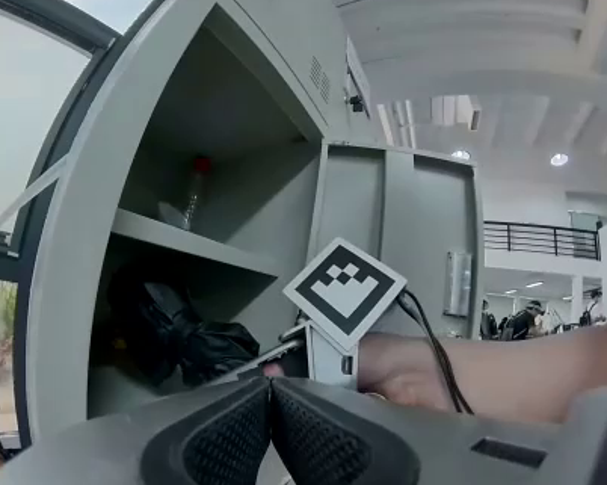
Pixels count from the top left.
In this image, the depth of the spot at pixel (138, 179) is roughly 408 mm.
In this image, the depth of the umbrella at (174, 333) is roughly 186 mm.
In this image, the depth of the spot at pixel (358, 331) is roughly 143 mm.
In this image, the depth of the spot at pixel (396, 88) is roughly 1516 mm.
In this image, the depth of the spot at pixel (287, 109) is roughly 298 mm.
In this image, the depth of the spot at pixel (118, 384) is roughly 205 mm.
